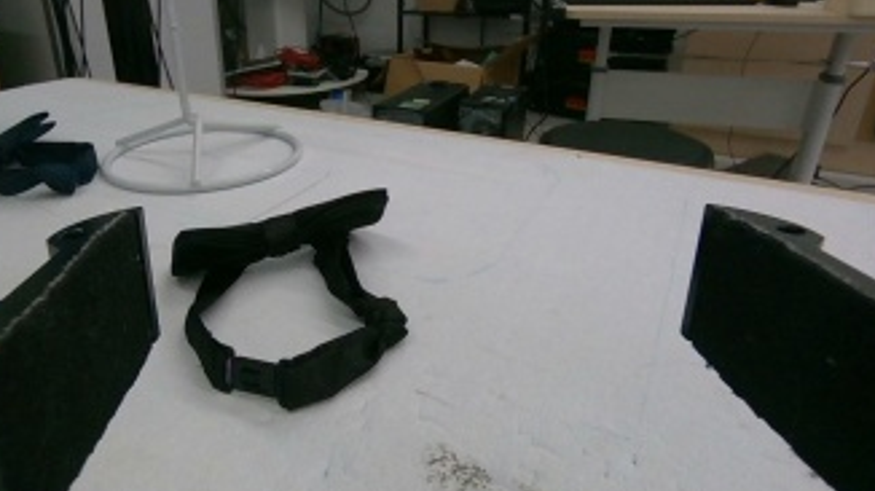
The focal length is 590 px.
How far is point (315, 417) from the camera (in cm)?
18.3
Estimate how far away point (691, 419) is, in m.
0.178
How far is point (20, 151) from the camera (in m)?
0.387
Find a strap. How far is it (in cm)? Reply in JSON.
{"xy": [304, 379], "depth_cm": 18.4}
